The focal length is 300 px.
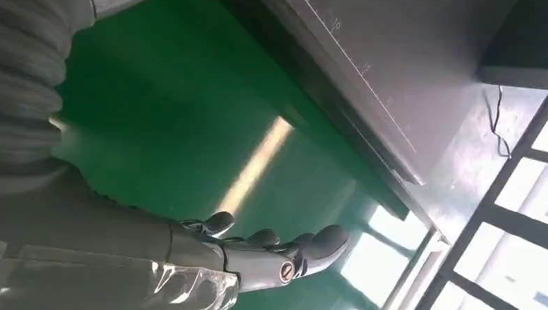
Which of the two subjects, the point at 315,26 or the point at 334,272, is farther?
the point at 334,272

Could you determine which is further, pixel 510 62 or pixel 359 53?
pixel 510 62

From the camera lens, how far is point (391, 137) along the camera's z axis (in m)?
0.32

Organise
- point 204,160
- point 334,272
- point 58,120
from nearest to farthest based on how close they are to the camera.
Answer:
point 58,120 < point 204,160 < point 334,272

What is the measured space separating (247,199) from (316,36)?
0.18 meters

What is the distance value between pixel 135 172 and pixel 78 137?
5.1 cm

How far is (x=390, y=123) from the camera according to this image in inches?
12.08

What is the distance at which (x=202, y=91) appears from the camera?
26.4 cm

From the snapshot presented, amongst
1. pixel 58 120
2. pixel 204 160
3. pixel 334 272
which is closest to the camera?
pixel 58 120

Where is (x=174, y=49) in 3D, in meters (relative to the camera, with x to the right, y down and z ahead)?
(-0.079, -0.085, 0.239)

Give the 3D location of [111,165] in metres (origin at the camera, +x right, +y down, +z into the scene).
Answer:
(-0.130, 0.009, 0.236)

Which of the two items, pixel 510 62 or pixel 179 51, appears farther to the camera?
pixel 510 62

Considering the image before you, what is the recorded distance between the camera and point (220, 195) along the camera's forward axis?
307 millimetres

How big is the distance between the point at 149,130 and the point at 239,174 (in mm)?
103

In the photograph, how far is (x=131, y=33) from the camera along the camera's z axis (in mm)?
218

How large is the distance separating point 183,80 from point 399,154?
23.8cm

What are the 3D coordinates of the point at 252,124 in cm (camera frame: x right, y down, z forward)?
(-2.2, -3.1, 30.6)

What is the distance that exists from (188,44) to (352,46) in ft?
0.44

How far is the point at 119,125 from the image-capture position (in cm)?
23.2

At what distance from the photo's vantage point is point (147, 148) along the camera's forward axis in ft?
0.82

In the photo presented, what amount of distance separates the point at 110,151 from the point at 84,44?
0.08 m

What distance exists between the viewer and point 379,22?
0.25 meters

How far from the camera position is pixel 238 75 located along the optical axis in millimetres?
280
